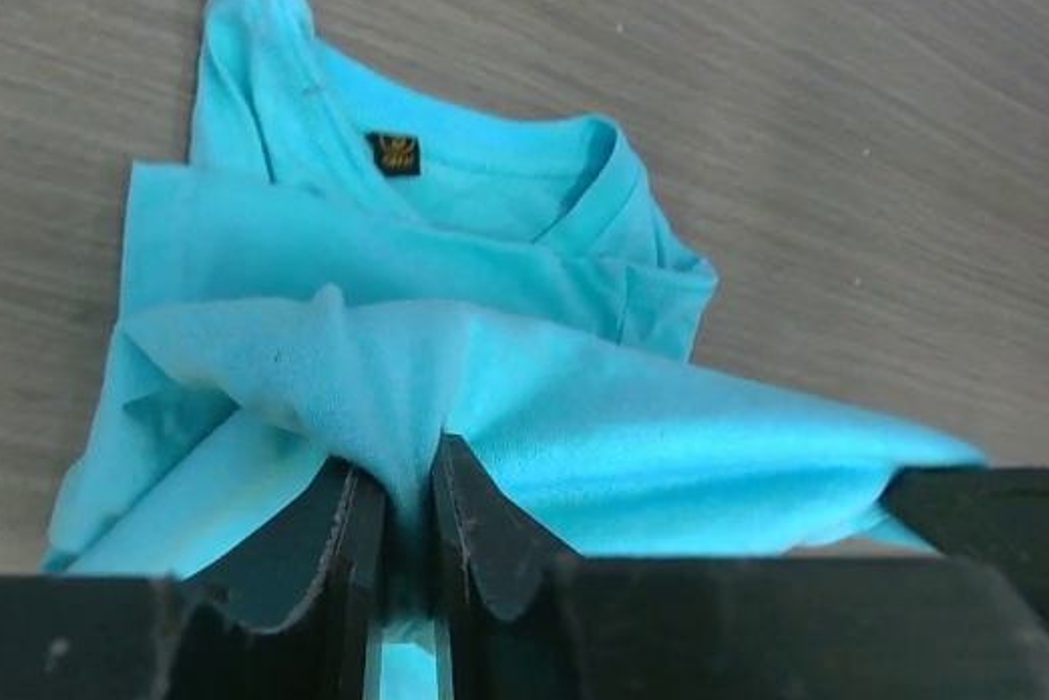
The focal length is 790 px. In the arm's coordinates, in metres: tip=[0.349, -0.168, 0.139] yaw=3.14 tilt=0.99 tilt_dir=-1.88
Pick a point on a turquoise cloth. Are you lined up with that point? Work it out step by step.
Turquoise cloth: pixel (465, 276)
Where the gripper would land if lowered vertically: (253, 420)
Offset right in the image ≈ 0.070 m
Offset up in the image ≈ 0.050 m
Image right, in the arm's axes = (cos(yaw), sin(yaw)) = (cos(3.14), sin(3.14)) = (-1.000, 0.002)
Image up, in the arm's axes = (-sin(yaw), cos(yaw)) = (-0.002, -1.000)
Move = offset right × image right + offset up × image up = 0.070 × (-1.000, 0.002) + 0.050 × (-0.002, -1.000) = (-0.070, -0.050) m
New position = tip + move = (0.349, -0.168) + (-0.070, -0.050) = (0.279, -0.218) m
Distance to move = √((-0.070)² + (-0.050)²) = 0.086 m
Lined up (within 0.02 m)? 0.086 ≥ 0.02, so no
